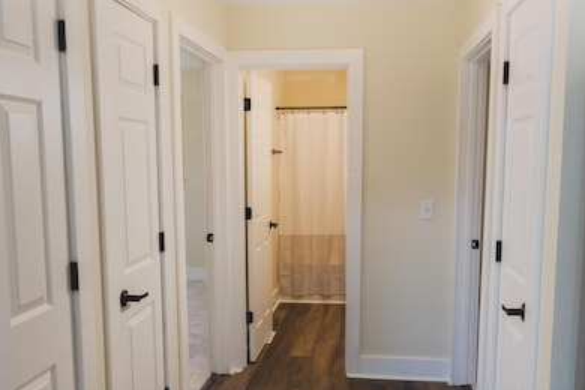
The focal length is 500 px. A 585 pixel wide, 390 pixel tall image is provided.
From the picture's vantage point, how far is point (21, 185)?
1.37 m

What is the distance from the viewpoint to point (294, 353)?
3731mm

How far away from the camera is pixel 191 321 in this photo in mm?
4448

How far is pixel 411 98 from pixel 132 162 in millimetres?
1868

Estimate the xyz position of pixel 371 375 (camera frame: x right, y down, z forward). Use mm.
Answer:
(534, 1222, 3292)

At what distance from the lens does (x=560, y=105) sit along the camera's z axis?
1.46 metres

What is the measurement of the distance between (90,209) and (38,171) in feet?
0.96

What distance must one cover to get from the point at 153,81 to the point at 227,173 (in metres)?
1.10

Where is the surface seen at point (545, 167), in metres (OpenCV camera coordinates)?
(0.80, -0.09, 1.55)

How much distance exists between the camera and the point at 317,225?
16.2 feet

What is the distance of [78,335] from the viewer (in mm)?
1628

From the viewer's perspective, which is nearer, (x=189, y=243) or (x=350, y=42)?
(x=350, y=42)

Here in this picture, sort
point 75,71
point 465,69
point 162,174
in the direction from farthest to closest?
point 465,69 > point 162,174 > point 75,71

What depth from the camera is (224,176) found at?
3210 millimetres

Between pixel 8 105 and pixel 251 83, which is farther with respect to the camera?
pixel 251 83

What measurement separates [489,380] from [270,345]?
6.64ft

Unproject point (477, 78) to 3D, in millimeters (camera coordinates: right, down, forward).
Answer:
(1092, -680, 2942)

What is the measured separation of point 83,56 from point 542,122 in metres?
1.50

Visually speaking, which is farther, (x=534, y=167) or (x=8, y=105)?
(x=534, y=167)

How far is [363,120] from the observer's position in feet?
10.5

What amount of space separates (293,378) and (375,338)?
0.62 metres

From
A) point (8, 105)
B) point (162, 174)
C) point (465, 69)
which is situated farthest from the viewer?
point (465, 69)

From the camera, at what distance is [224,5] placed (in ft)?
10.6
